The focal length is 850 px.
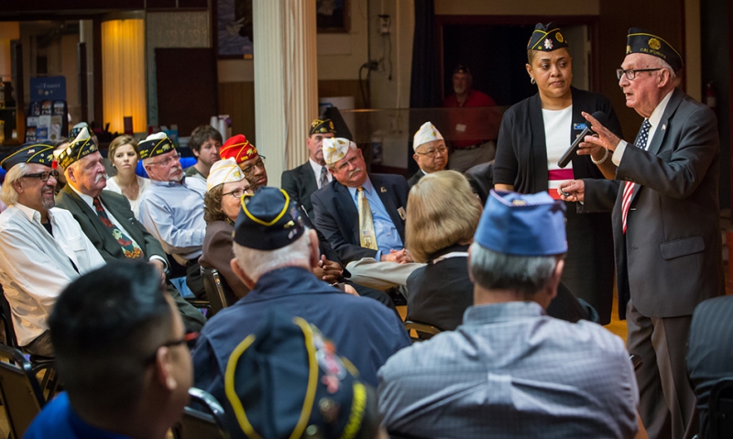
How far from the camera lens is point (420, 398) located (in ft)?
4.83

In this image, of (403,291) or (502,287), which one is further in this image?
(403,291)

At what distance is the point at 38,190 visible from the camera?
3.66 metres

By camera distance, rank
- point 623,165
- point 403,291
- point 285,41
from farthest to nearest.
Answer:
point 285,41, point 403,291, point 623,165

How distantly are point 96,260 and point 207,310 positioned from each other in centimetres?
69

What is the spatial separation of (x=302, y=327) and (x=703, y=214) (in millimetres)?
2130

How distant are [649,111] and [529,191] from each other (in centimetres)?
65

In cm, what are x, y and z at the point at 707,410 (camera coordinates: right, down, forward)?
(77, 43, 191)

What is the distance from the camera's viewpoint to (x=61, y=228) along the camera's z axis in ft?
12.6

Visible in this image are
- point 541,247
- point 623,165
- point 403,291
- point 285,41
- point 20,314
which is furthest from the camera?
point 285,41

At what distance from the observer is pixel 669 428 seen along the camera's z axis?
10.3 feet

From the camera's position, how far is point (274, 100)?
651 cm

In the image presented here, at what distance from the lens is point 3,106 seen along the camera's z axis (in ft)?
31.8

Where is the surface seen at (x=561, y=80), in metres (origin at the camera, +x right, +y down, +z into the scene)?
(0.79, -0.56, 3.43)

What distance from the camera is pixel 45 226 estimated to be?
3771 mm

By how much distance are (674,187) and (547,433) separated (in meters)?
1.52

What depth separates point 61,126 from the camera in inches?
377

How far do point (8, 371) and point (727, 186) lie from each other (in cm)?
848

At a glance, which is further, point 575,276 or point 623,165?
point 575,276

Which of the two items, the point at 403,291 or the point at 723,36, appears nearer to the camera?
the point at 403,291

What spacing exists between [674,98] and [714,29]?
659 centimetres

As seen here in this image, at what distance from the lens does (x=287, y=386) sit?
43.2 inches

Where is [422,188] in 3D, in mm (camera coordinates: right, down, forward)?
(166, -92, 2510)
